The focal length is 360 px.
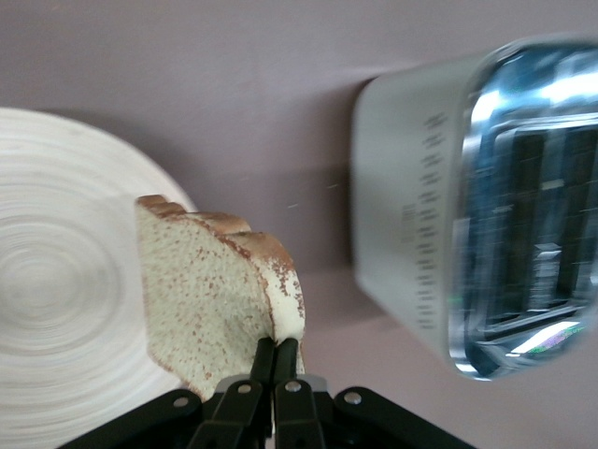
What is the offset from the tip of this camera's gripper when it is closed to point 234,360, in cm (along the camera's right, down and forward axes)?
(-2.3, 0.9, 1.9)

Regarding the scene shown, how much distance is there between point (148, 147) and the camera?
0.328 m

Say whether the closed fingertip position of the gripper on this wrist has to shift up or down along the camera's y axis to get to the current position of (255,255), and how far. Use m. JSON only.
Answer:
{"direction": "up", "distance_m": 0.046}

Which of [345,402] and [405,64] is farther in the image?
[405,64]

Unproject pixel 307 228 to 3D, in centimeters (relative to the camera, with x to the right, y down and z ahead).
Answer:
(0.7, 0.3, 39.6)

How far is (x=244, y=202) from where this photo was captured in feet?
1.204

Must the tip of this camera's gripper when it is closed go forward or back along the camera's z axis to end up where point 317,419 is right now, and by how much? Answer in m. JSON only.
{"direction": "back", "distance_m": 0.069}

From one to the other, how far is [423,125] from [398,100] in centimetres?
4.6

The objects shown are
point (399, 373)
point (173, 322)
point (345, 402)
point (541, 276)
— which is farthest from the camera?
point (399, 373)

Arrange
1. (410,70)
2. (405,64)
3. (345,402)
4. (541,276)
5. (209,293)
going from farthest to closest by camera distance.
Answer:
(405,64) > (410,70) > (541,276) > (209,293) > (345,402)

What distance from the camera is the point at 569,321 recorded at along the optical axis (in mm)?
295

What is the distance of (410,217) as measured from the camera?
29.1cm

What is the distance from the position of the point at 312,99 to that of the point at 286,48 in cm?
5.3

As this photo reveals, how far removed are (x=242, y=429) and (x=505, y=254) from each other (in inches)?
9.17

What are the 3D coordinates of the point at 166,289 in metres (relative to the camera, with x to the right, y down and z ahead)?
(-0.079, 0.037, 0.211)

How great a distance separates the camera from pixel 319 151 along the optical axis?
377mm

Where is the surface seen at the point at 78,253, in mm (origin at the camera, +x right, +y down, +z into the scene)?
(-198, 24, 319)

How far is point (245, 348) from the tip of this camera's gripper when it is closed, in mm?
21

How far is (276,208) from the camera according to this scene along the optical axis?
37.9cm

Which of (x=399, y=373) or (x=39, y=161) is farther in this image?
(x=399, y=373)

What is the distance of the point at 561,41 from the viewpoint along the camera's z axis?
22.4 centimetres

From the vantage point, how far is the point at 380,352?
0.475 metres

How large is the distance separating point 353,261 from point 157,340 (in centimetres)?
24.9

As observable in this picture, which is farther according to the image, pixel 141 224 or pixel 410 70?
pixel 410 70

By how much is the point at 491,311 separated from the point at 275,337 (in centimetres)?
18.7

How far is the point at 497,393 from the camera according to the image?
0.576m
